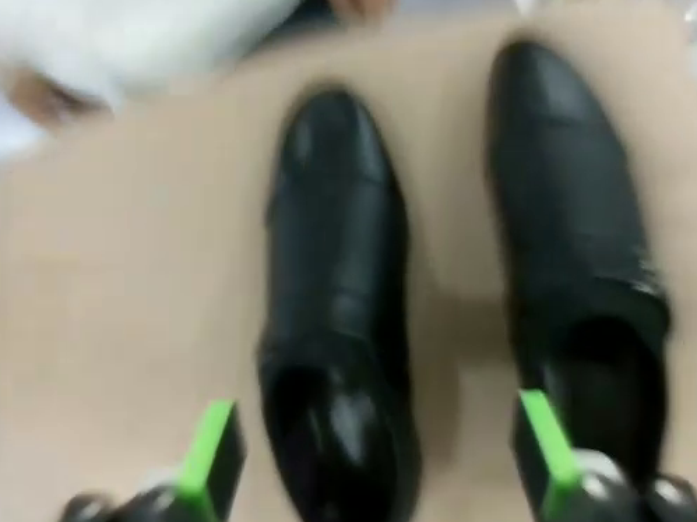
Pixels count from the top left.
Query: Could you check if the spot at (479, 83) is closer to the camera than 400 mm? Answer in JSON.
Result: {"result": true}
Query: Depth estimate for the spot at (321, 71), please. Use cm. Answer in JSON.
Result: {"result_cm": 32.4}
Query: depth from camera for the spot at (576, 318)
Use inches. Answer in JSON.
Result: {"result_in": 7.4}
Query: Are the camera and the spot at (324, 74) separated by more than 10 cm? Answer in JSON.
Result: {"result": true}
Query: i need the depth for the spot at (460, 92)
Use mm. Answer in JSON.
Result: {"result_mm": 298}
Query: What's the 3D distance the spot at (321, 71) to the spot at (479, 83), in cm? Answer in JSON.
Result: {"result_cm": 10.5}
